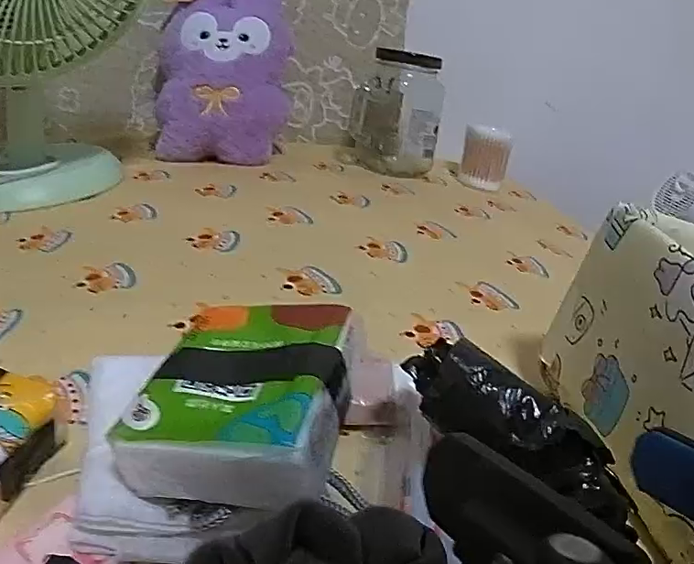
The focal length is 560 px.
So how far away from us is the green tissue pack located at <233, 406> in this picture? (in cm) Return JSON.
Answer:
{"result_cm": 13.9}
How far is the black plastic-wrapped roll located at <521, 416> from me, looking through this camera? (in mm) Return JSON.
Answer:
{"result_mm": 162}
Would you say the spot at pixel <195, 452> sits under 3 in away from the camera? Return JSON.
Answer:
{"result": false}
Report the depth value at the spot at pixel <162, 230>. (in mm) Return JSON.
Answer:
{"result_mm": 382}
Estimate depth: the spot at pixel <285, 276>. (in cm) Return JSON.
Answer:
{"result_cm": 33.9}
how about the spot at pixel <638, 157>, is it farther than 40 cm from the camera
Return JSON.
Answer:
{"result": true}
